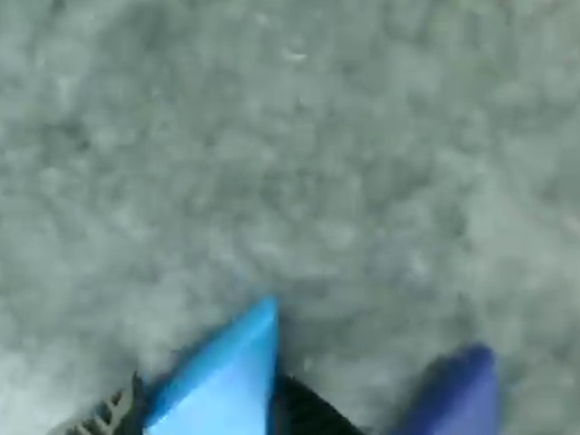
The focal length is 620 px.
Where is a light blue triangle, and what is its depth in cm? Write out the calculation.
Pixel: (209, 413)
Endpoints: (154, 403), (267, 411)
Span in the image = sqrt((267 - 154)^2 + (411 - 403)^2) = 113 px
Actual span ≈ 2.1 cm
Depth = focal length * actual span / span in the image = 620 * 2.1 / 113 = 11.5 cm
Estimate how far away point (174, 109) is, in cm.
9.6
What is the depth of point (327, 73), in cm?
9.4
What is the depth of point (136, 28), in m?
0.092
